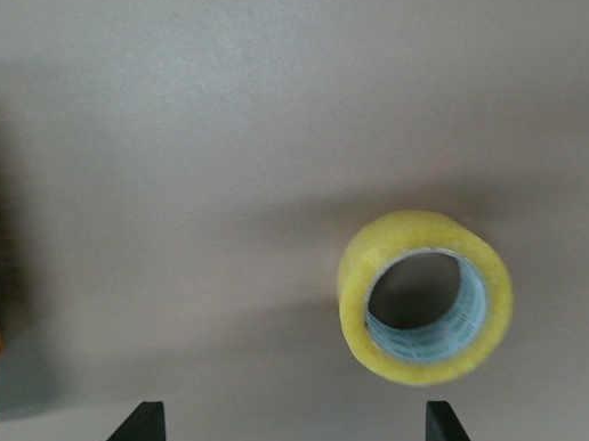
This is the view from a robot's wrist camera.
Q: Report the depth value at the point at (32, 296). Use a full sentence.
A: From the viewpoint of this photo, the point at (32, 296) is 13 inches away.
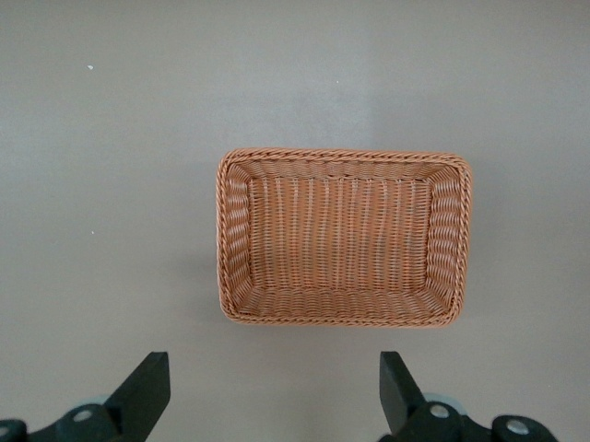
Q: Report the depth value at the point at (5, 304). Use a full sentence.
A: From the viewpoint of this photo, the point at (5, 304) is 22 inches away.
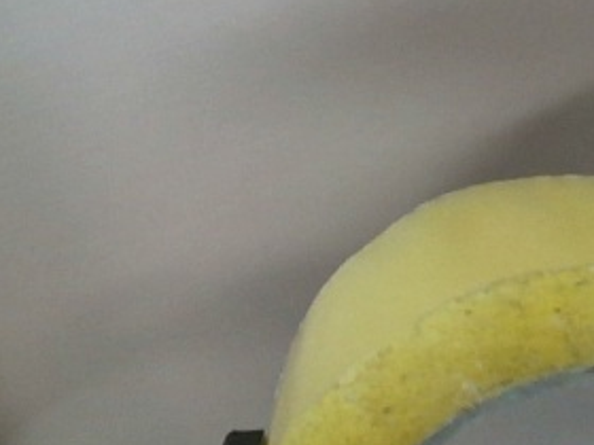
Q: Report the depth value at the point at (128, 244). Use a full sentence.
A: From the viewpoint of this photo, the point at (128, 244) is 11 inches away.
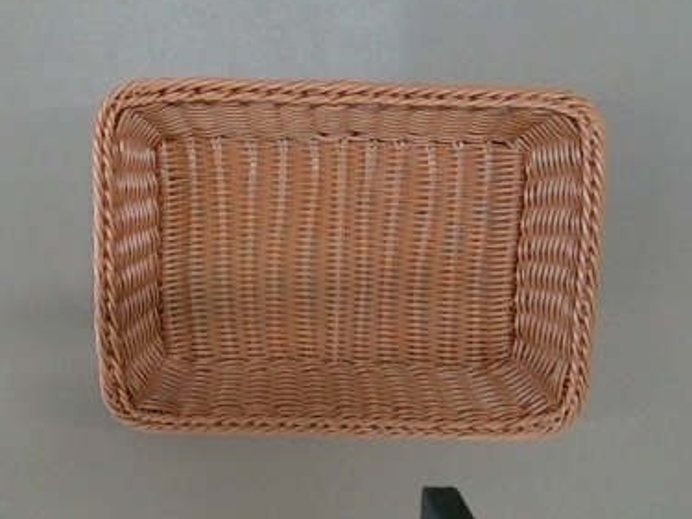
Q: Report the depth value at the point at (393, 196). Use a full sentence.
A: From the viewpoint of this photo, the point at (393, 196) is 21 inches away.
